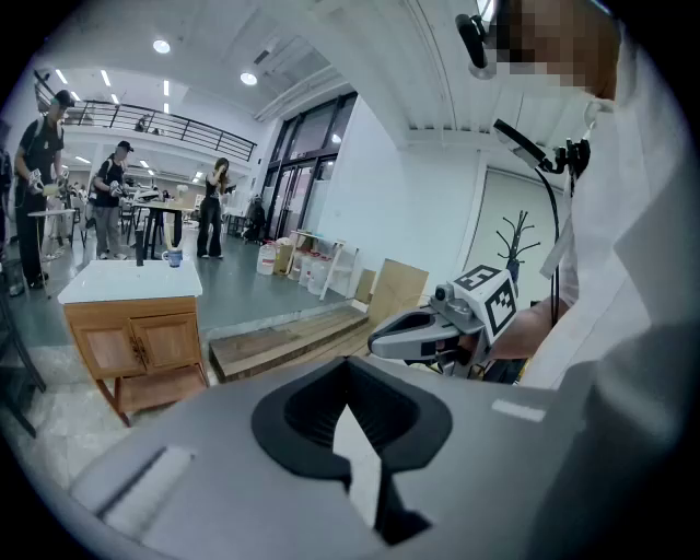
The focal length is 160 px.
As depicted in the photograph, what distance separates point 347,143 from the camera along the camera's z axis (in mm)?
2587

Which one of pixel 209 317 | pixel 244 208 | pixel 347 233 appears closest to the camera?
pixel 209 317

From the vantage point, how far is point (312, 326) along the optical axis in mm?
1612

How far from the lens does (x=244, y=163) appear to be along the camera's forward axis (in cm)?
484.3

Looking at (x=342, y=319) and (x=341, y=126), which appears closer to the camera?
(x=342, y=319)

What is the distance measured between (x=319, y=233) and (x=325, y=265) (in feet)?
3.486

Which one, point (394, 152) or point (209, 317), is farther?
point (394, 152)

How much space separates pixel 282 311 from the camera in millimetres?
1549

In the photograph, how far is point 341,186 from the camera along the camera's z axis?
2692mm

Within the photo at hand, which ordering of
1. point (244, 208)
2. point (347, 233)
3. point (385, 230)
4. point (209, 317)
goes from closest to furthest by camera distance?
1. point (209, 317)
2. point (385, 230)
3. point (347, 233)
4. point (244, 208)

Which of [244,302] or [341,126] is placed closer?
[244,302]

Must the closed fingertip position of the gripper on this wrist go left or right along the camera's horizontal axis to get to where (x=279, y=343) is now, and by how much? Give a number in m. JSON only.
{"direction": "left", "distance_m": 0.541}

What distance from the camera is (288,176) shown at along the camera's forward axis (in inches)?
166.87

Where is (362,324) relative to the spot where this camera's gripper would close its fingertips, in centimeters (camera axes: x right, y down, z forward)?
(21.1, 56.3, 200.9)

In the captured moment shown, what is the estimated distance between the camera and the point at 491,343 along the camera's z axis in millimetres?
143

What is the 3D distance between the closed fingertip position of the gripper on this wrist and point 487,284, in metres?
0.161

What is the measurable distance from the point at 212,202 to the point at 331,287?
2.345 m

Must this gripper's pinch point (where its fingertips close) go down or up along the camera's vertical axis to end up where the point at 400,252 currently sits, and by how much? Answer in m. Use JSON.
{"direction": "up", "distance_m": 0.401}

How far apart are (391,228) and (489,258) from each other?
4.361ft

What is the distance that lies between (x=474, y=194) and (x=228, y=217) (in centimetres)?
691.0

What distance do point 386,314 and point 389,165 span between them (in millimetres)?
2212

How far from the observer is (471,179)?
5.166 feet

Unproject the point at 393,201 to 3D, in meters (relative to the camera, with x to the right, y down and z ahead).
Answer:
(0.676, -1.086, 2.194)

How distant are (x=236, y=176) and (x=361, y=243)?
21.160 ft

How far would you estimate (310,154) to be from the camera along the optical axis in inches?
140.57

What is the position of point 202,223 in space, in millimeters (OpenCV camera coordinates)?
(-2266, -857, 2069)

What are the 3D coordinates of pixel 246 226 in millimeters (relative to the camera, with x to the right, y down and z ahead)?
(-3188, -1631, 4734)
